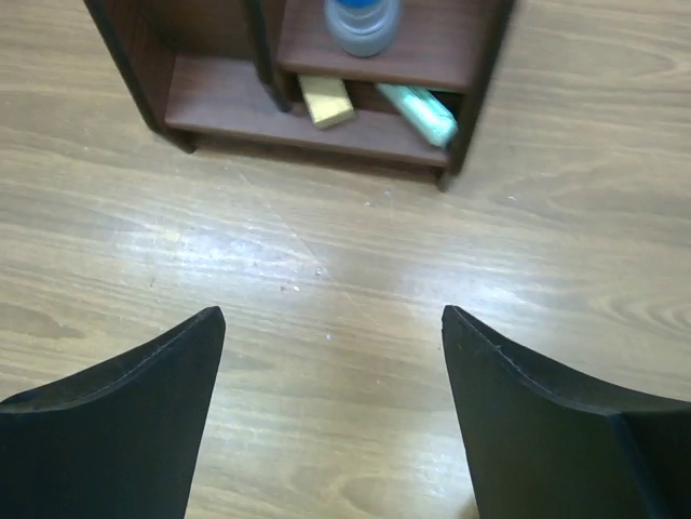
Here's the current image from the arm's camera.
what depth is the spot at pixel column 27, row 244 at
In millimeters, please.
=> Its depth is about 300 mm.
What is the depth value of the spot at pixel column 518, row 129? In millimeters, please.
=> Maybe 278 mm.
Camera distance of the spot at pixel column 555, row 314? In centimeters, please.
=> It's 26 cm away.
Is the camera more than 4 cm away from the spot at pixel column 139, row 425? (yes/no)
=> Yes
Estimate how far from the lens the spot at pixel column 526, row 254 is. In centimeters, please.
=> 27 cm.
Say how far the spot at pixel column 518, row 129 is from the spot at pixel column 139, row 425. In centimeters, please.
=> Straight line: 27 cm.
